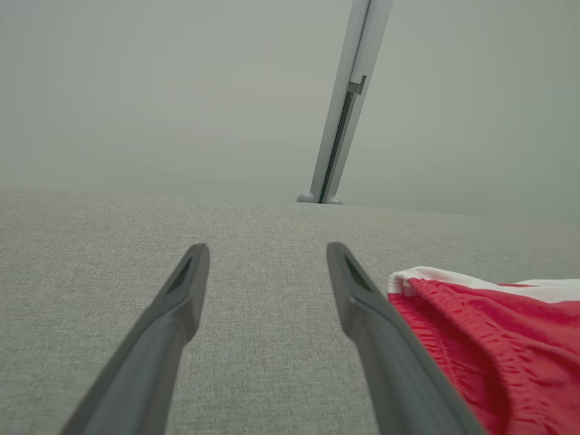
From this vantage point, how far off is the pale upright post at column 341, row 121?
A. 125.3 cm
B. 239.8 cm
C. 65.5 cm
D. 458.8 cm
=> C.
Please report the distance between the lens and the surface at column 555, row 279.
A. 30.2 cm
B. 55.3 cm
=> A.
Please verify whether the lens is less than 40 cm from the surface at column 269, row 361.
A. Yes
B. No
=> A.
